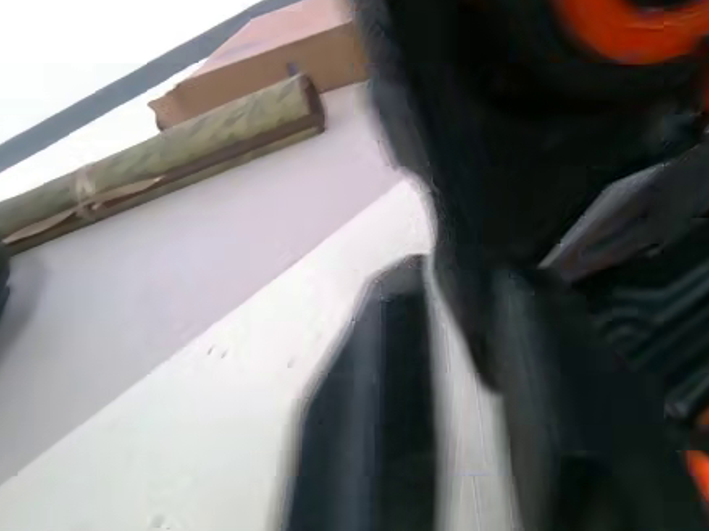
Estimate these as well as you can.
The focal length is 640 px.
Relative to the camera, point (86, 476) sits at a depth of 9.2 inches.
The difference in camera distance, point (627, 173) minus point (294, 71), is -16.1 inches.
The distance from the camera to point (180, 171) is 17.8 inches.
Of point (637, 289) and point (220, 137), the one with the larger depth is point (220, 137).
